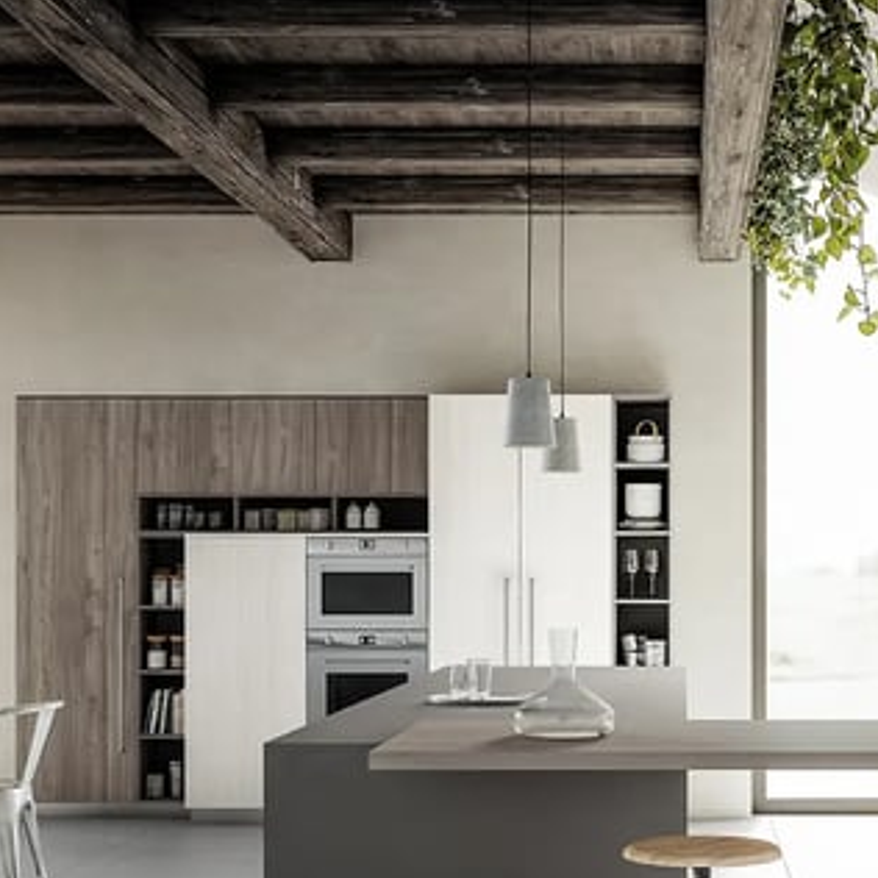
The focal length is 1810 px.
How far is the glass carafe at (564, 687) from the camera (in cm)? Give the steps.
Endpoints: (563, 627), (563, 742)
Actual size ≈ 27.3 cm
Size in the image = 742 - 627 = 115 px
Depth = focal length * actual size / size in the image = 1810 * 27.3 / 115 = 429.7 cm
